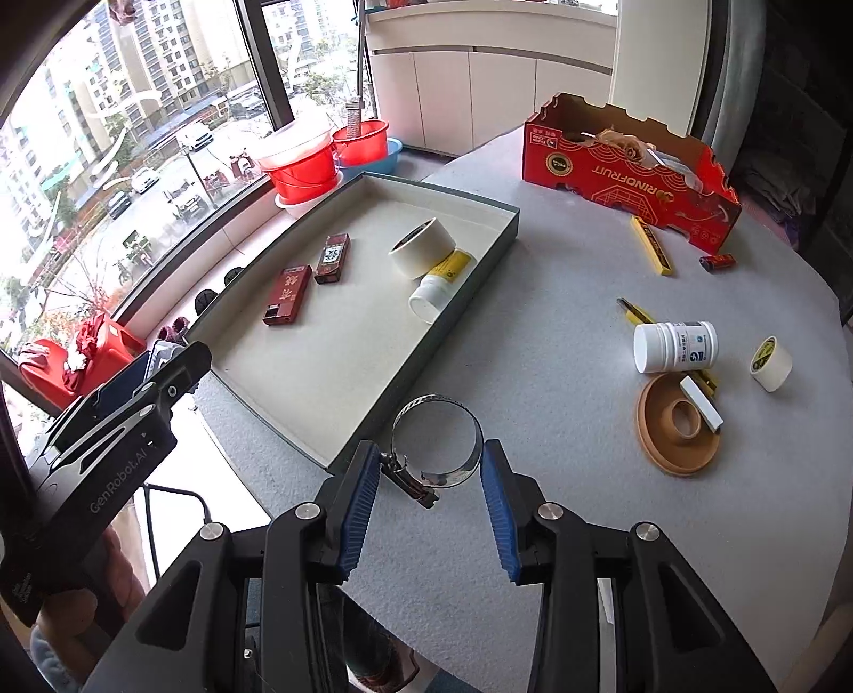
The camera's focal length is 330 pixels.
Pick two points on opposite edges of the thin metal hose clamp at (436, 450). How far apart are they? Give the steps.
Actual span ≈ 3.7 cm
Opposite edges: (398, 413), (465, 479)
Span in the image = sqrt((465 - 398)^2 + (479 - 413)^2) = 94 px
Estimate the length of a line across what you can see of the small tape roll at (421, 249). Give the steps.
Actual span ≈ 5.2 cm
Opposite edges: (397, 269), (445, 230)
Span in the image = sqrt((445 - 397)^2 + (269 - 230)^2) = 62 px
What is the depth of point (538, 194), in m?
0.364
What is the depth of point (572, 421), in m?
0.221
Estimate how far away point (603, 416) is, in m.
0.219
